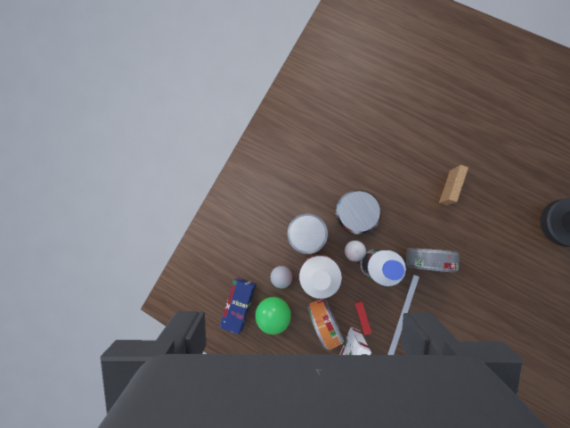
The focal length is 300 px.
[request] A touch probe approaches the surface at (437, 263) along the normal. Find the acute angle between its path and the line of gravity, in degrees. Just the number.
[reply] 8
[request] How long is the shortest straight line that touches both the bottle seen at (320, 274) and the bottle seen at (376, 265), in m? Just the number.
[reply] 0.047
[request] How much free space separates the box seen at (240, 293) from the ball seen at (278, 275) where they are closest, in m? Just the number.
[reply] 0.034
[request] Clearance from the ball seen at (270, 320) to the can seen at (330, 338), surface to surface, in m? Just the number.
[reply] 0.036
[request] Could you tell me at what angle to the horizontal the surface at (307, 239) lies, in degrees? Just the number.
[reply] 0
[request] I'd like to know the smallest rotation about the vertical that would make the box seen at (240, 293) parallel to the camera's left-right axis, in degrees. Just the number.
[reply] 74
